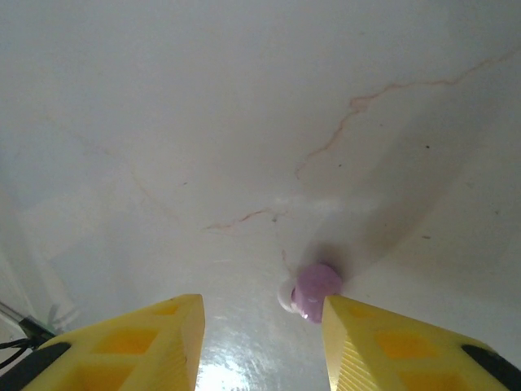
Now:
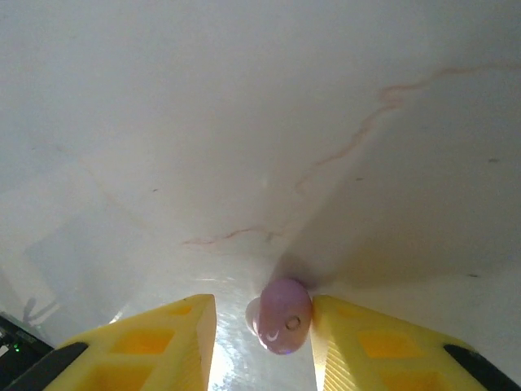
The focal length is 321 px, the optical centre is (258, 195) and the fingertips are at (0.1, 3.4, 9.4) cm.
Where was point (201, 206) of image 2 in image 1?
[221, 194]
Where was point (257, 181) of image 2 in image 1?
[265, 170]
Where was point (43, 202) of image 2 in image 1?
[86, 202]
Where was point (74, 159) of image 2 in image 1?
[118, 161]
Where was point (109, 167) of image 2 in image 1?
[147, 166]
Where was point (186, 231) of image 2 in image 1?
[208, 217]
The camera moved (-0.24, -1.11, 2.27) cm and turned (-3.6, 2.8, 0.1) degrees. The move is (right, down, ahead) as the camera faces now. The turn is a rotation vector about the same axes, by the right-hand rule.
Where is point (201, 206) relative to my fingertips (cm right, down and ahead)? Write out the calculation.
In image 1: (221, 194)
Lens distortion: small
Without the rotation = (221, 194) rotated by (3.6, -2.8, -0.1) degrees = (205, 174)
Shift in y = 174 - 206 = -32 px
Pixels from centre = 174 - 195 = -21 px
Depth = (focal length · move down - pixels from centre · move ahead) / shift = (321 · (-1.11) - (-21) · 2.27) / (-32) = (-356.31 - (-47.67)) / (-32) = -308.64 / (-32) = 9.6 cm
Right of the camera = (x - centre x) · depth / focal length = (201 - 258) · 9.6 / 321 = -1.7 cm
Down from the camera = (y - centre y) · depth / focal length = (206 - 195) · 9.6 / 321 = 0.3 cm
Offset = (right, down, depth) - fingertips = (-1.7, 0.3, 9.6) - (0.1, 3.4, 9.4) = (-1.8, -3.1, 0.2) cm
Between the fingers? no
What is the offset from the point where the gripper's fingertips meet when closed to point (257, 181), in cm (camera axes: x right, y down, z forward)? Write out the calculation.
In image 1: (265, 170)
Lens distortion: small
Without the rotation = (265, 170) rotated by (3.6, -2.8, -0.1) degrees = (249, 150)
Shift in y = 150 - 181 = -31 px
Pixels from centre = 150 - 195 = -45 px
Depth = (focal length · move down - pixels from centre · move ahead) / shift = (321 · (-1.11) - (-45) · 2.27) / (-31) = (-356.31 - (-102.15)) / (-31) = -254.16 / (-31) = 8.2 cm
Right of the camera = (x - centre x) · depth / focal length = (257 - 258) · 8.2 / 321 = 0.0 cm
Down from the camera = (y - centre y) · depth / focal length = (181 - 195) · 8.2 / 321 = -0.4 cm
Offset = (right, down, depth) - fingertips = (0.0, -0.4, 8.2) - (0.1, 3.4, 9.4) = (-0.1, -3.8, -1.2) cm
Between the fingers? no
